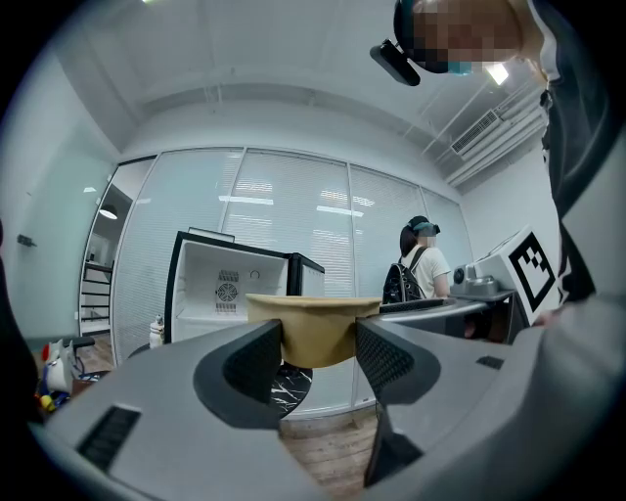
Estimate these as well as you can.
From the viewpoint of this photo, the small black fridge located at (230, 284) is 0.60 m away.
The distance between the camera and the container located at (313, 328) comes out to 0.08 m.
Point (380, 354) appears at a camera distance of 0.06 m.
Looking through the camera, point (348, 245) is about 1.24 m away.
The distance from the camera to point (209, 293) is 0.54 m.
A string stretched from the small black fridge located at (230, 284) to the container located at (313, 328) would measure 0.65 m.
